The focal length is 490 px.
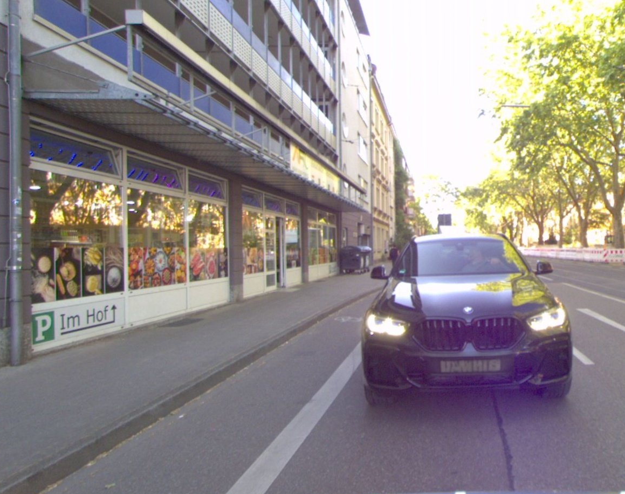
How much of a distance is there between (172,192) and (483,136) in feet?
229

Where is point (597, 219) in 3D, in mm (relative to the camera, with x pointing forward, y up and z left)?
(66158, 4265, -43464)

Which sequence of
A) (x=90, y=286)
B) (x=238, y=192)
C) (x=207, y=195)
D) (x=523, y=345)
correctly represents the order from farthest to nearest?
(x=238, y=192)
(x=207, y=195)
(x=90, y=286)
(x=523, y=345)

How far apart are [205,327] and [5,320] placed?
3.95 meters

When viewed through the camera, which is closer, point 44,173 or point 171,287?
point 44,173

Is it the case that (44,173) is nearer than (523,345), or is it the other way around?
(523,345)

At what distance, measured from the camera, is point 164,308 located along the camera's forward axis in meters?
10.3

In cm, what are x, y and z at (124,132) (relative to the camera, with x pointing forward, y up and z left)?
(808, 161, 240)

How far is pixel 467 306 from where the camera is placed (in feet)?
14.3

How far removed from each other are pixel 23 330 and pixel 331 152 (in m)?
19.6

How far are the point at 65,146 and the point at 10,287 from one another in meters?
2.39

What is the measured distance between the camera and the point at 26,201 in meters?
7.37

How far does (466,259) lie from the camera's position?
5959 mm

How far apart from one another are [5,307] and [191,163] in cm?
472

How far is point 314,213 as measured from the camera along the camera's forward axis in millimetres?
21538

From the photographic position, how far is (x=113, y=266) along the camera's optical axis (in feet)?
29.4

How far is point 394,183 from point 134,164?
46300 mm

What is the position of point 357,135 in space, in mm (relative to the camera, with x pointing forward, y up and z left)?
(31025, 6938, -3242)

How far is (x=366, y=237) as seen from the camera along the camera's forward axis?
36035 mm

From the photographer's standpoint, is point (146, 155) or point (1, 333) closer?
point (1, 333)

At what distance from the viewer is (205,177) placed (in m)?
11.7

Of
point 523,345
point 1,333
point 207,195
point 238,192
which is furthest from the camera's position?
point 238,192

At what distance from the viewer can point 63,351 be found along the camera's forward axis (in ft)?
26.0
